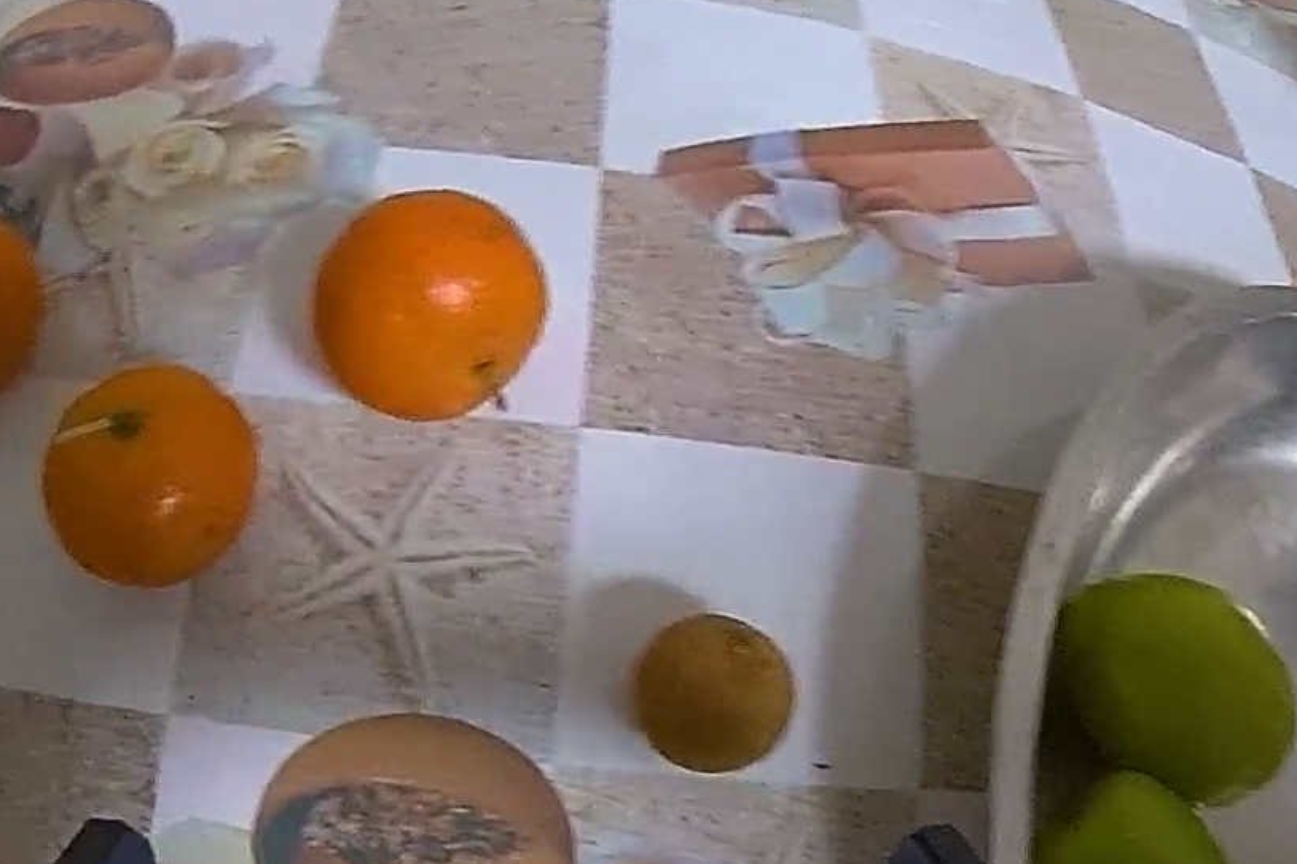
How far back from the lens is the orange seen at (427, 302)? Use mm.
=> 148 mm
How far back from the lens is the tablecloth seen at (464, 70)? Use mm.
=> 203 mm
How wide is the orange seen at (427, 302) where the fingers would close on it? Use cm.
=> 3.8 cm
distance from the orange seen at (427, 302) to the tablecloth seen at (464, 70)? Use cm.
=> 9.0 cm
